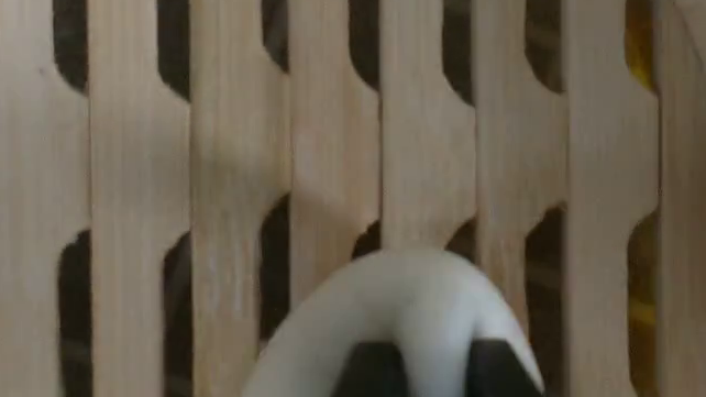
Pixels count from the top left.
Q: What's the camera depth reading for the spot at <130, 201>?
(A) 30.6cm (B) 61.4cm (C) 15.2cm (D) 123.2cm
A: C
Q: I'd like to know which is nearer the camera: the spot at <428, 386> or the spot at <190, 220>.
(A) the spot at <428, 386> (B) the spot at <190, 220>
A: A
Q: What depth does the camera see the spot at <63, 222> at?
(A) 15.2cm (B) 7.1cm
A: A
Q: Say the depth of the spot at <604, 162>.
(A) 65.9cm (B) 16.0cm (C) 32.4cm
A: B
